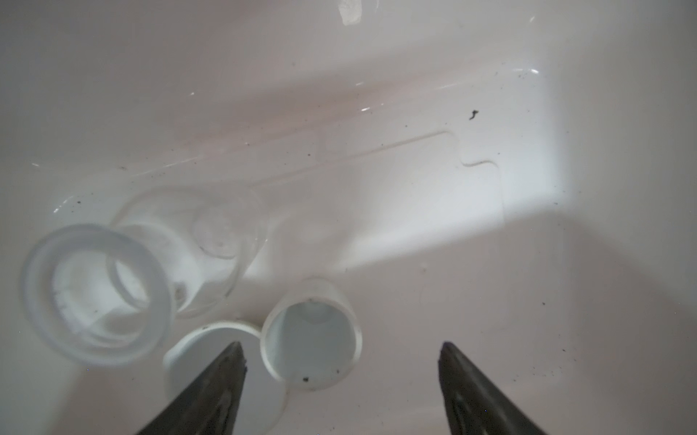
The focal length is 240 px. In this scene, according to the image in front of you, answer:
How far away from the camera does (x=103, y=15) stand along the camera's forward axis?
0.386 ft

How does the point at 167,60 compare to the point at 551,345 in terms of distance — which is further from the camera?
the point at 551,345

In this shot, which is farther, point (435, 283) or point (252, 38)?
point (435, 283)

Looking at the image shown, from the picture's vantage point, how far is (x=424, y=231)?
0.138m

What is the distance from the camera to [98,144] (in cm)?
12.7

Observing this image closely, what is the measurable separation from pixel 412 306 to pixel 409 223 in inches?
1.87

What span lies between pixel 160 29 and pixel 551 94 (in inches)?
7.77

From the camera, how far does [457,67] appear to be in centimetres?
12.3

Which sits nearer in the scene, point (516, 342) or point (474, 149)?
point (474, 149)

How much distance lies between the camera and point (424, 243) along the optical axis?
0.139 meters

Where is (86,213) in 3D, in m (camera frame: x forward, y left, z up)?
(0.132, 0.137, 0.002)

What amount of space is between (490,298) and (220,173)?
16.8 cm

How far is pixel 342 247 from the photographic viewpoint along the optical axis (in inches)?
5.45

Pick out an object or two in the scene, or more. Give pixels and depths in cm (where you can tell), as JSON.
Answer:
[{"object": "tub", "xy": [414, 181], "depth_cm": 13.3}, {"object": "cup-shaped white dish", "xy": [312, 340]}, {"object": "glass cup", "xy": [151, 270]}, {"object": "flat white dish", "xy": [195, 347], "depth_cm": 12.7}]

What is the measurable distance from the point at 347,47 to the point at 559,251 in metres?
0.158

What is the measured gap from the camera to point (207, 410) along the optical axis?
70 mm

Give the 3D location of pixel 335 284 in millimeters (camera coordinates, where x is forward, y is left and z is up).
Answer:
(142, 2, -37)

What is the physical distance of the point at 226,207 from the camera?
133mm
